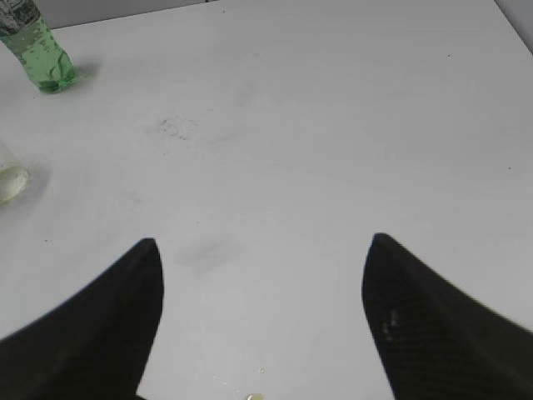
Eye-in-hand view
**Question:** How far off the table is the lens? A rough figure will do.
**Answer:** around 328 mm

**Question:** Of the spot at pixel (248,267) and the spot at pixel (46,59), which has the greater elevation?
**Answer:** the spot at pixel (46,59)

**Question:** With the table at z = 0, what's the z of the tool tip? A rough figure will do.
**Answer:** around 217 mm

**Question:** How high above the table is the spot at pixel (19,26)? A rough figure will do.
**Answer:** around 97 mm

